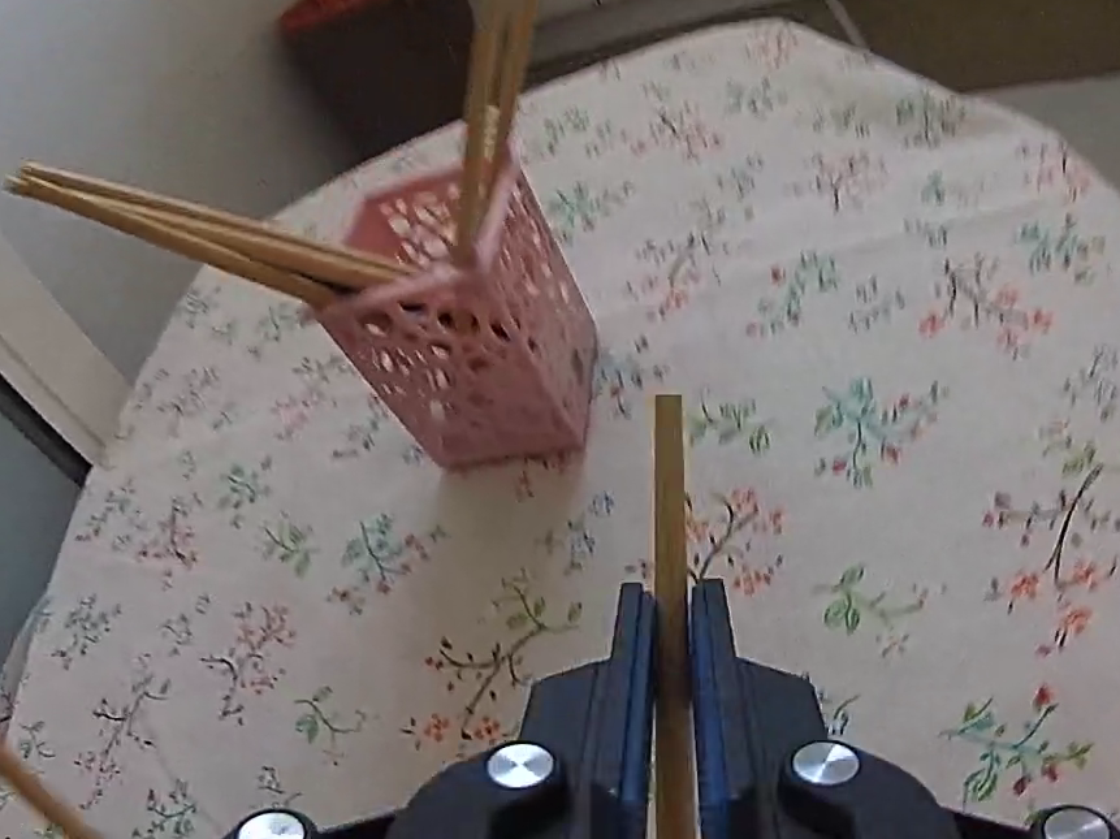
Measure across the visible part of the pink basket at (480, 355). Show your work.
Physical size ~ 12.0 cm
Opposite edges: (394, 188), (519, 455)
Size in pixels = sqrt((519 - 394)**2 + (455 - 188)**2) = 295 px
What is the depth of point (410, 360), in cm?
27.7
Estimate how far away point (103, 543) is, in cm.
37.0
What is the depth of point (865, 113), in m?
0.419
